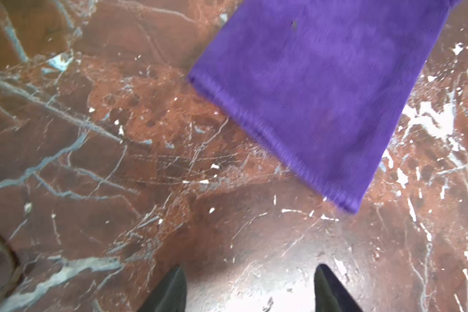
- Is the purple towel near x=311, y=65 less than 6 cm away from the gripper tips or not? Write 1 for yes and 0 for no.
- 0
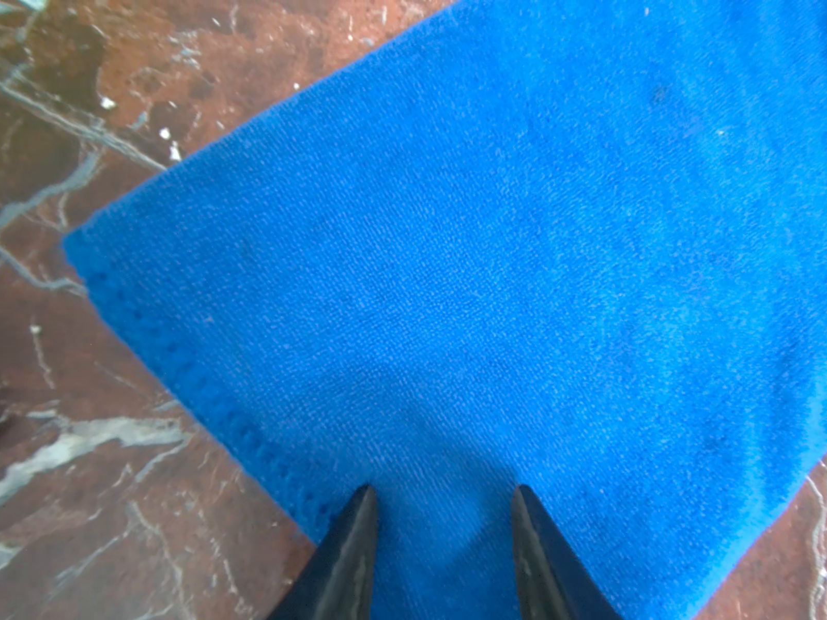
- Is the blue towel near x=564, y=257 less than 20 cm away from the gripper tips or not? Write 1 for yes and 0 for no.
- 1
